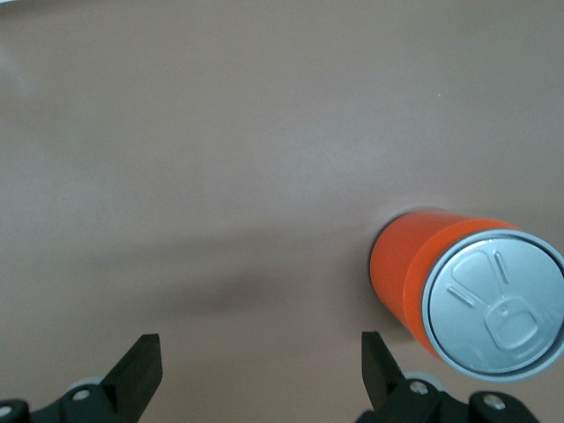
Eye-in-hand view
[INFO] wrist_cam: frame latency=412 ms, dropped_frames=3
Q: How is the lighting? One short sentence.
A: The lighting is soft, with blurry shadows on the surface.
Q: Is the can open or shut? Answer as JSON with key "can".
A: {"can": "shut"}
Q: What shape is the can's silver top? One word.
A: Round
Q: From where the camera is, is the orange can at (432,273) the more distant one compared to the spot at (48,157)?
A: nope
Q: What's the camera's distance to the spot at (347,403) (cm)? Leave out the unit.
A: 58
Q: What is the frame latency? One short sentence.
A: The frame latency is 412 ms.
